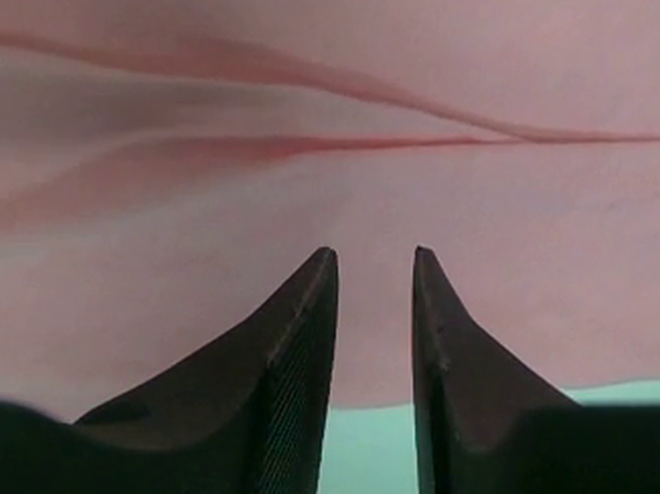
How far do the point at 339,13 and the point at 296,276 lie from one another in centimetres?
6.6

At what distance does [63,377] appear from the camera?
19.1cm

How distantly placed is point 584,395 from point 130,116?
0.636 ft

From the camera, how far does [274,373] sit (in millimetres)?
92

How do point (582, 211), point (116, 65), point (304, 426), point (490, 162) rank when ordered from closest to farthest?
point (304, 426) < point (116, 65) < point (490, 162) < point (582, 211)

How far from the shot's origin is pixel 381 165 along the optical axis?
0.638ft

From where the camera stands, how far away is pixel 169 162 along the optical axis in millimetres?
172

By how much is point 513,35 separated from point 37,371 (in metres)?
0.136

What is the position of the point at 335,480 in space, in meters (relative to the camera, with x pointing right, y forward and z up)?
(0.002, 0.249, -0.070)

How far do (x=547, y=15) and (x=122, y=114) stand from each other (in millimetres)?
105

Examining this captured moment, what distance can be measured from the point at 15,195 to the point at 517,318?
150 mm

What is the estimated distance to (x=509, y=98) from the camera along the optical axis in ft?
0.657

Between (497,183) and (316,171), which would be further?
(497,183)

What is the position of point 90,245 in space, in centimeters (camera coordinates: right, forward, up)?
(-5.1, 17.6, 0.1)

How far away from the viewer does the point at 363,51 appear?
0.579ft

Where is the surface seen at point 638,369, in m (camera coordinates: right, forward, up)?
(0.114, 0.290, -0.045)

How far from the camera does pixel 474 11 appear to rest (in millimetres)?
182

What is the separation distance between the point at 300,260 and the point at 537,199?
0.072 m

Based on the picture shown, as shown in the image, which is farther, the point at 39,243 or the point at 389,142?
the point at 389,142

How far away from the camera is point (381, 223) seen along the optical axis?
0.204 meters

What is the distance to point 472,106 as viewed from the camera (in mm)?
197

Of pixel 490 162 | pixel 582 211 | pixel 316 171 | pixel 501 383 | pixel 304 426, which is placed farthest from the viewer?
pixel 582 211

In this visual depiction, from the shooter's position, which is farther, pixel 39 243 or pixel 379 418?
pixel 379 418
